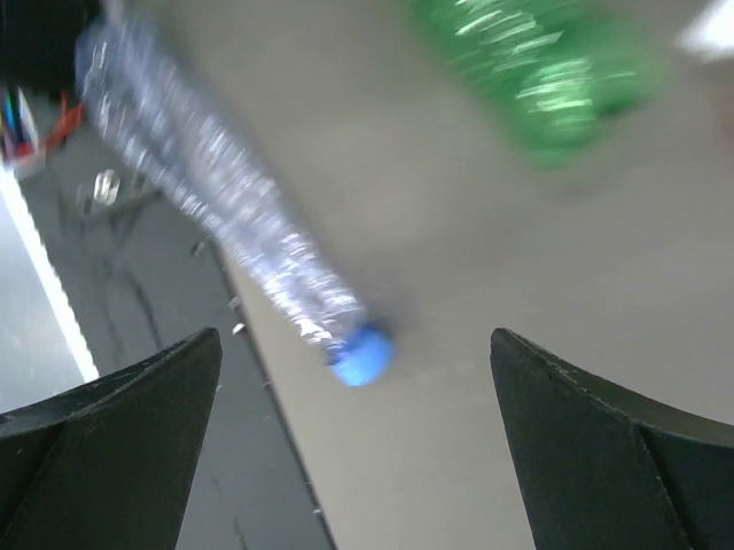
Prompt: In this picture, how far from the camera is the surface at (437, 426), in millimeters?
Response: The surface at (437, 426) sits about 272 mm away.

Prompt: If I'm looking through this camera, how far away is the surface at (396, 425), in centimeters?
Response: Somewhere near 27.7 cm.

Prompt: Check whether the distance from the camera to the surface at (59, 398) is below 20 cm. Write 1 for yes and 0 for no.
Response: 1

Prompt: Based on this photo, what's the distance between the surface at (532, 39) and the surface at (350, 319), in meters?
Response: Just about 0.166 m.

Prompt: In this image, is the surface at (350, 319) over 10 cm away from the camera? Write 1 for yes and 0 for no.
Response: 1

